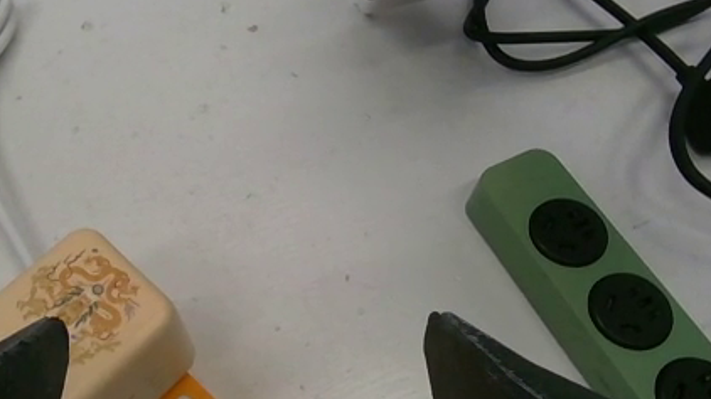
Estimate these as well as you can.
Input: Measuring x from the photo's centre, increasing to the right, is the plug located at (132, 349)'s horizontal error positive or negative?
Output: negative
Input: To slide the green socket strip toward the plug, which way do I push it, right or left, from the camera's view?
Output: left
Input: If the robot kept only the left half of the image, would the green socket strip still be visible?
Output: no
